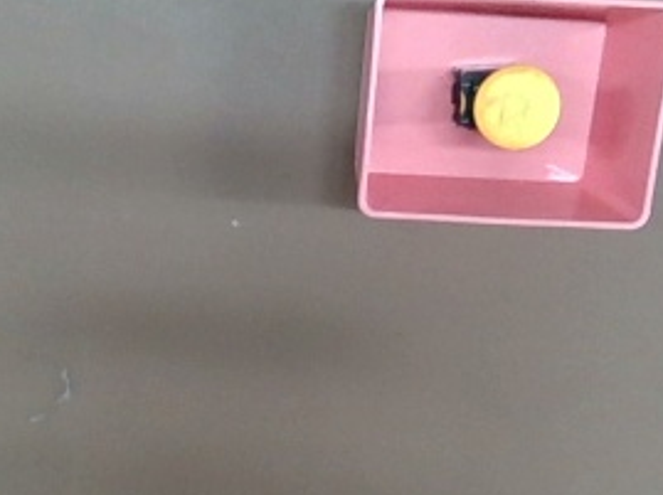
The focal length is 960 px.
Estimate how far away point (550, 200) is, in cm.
50.2
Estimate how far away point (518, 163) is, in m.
0.531
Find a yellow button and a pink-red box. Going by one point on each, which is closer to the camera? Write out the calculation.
Yellow button: at (513, 109), depth ≈ 43.9 cm
Pink-red box: at (494, 195), depth ≈ 50.5 cm
Comparison: 43.9 < 50.5
Answer: yellow button
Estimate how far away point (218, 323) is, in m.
0.556
